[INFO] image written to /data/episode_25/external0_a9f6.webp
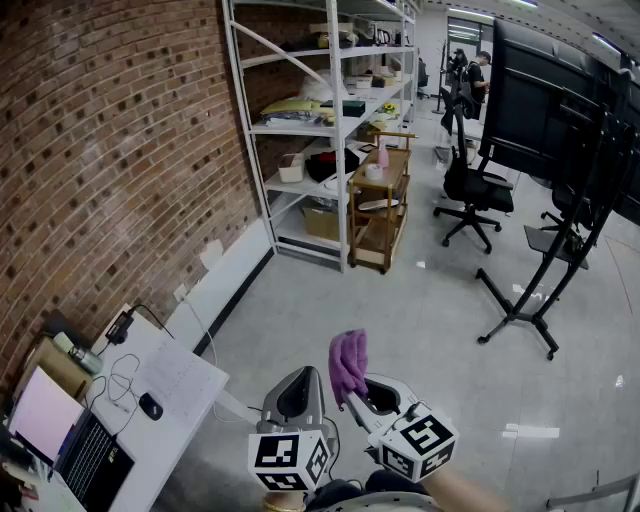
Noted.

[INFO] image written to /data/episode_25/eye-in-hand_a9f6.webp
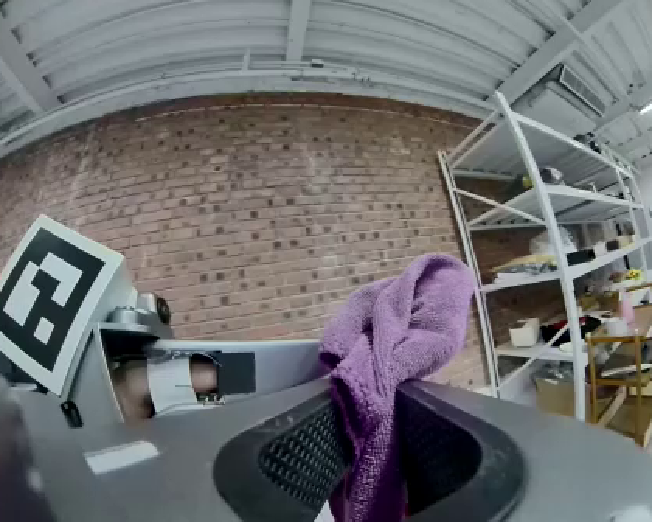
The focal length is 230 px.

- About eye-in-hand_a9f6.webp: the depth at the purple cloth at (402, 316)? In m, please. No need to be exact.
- 0.1 m
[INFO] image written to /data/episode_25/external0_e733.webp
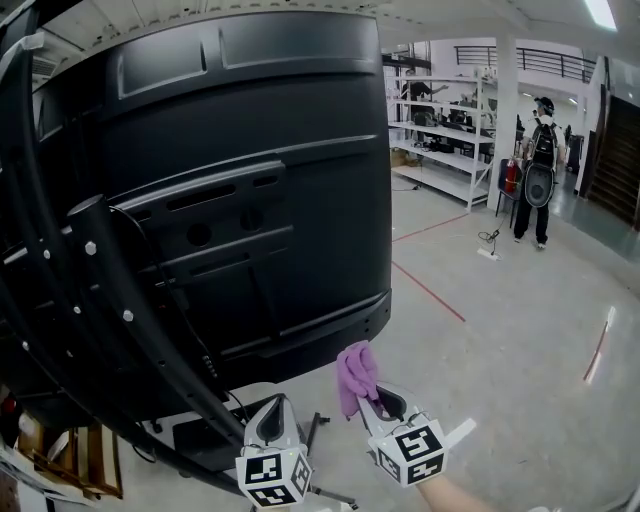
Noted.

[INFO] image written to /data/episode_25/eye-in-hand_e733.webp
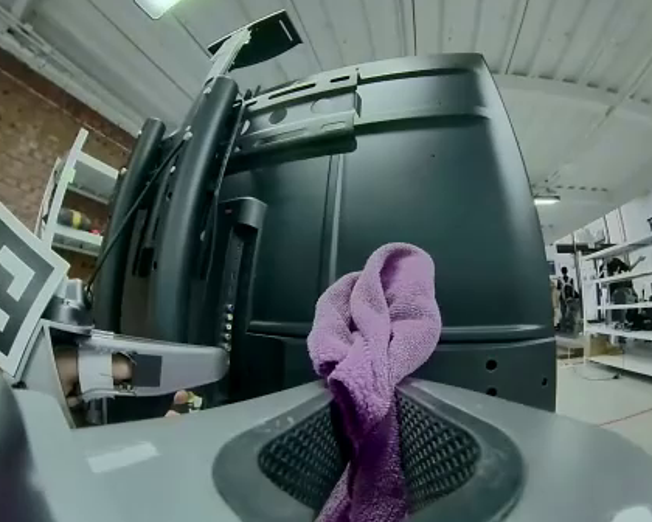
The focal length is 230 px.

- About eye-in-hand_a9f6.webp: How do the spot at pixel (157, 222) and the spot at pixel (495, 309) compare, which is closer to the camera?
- the spot at pixel (157, 222)
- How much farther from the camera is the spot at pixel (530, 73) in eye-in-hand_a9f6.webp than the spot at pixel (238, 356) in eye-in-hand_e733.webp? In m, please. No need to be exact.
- 0.9 m
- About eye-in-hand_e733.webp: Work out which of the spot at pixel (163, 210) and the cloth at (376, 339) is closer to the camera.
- the cloth at (376, 339)
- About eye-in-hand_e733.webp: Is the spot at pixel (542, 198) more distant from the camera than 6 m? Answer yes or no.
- no
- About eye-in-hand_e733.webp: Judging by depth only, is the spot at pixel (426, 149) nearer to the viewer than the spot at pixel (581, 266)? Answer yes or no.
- yes
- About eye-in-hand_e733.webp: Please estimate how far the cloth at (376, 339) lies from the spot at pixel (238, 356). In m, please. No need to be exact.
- 0.3 m
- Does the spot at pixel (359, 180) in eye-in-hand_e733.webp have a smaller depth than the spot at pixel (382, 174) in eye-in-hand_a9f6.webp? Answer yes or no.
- yes
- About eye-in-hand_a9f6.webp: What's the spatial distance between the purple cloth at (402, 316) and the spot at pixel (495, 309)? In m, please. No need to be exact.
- 1.7 m
